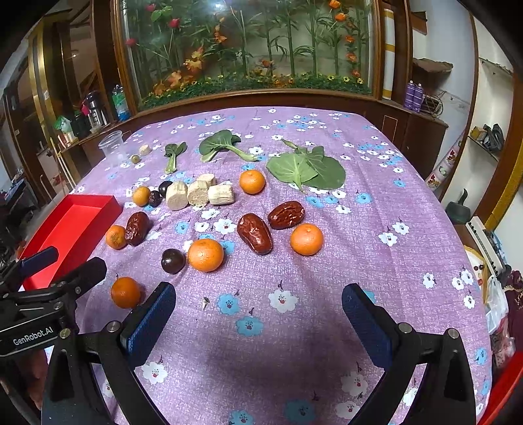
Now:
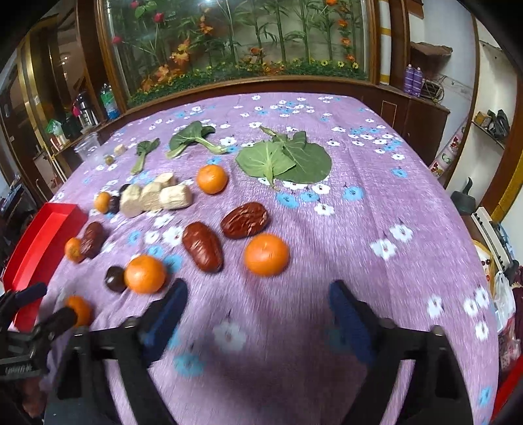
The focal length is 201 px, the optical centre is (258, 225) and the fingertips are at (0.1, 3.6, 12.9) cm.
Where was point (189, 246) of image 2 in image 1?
[247, 231]
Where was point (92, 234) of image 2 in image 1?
[138, 223]
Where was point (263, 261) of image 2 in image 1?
[307, 243]
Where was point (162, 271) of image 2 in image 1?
[222, 252]
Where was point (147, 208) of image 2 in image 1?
[193, 202]
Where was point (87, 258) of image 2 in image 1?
[129, 245]
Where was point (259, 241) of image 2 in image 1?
[303, 228]
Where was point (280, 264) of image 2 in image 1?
[319, 245]
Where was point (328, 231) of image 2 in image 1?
[347, 225]
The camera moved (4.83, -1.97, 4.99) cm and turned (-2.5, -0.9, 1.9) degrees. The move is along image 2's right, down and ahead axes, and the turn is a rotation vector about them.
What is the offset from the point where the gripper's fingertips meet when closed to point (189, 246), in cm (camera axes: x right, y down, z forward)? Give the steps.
In image 1: (247, 231)
Lens distortion: small
Corrected for the turn = (247, 231) rotated by (2.5, 0.9, -1.9) degrees = (250, 223)
Parallax in x = 250 - 189 = 61 px
Pixels from centre = 250 - 258 = -8 px
Depth = (focal length * move right - pixels from centre * move ahead) / parallax = (201 * 4.83 - (-8) * 4.99) / 61 = (970.83 - (-39.92)) / 61 = 1010.75 / 61 = 16.6 cm
Right of the camera: about -6.0 cm
Down from the camera: about 1.8 cm
Offset = (right, down, depth) - fingertips = (-6.0, 1.8, 16.6) - (0.1, 3.6, 12.9) = (-6.1, -1.8, 3.7) cm
Would closing now pinch that exact spot? no
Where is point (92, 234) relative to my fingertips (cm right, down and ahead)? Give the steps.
In image 1: (138, 223)
Lens distortion: too large to triangulate
Depth: about 18.2 cm
Right of the camera: about -20.1 cm
Down from the camera: about 1.1 cm
Offset = (right, down, depth) - fingertips = (-20.1, 1.1, 18.2) - (0.1, 3.6, 12.9) = (-20.2, -2.5, 5.3) cm
Would closing now pinch that exact spot? no
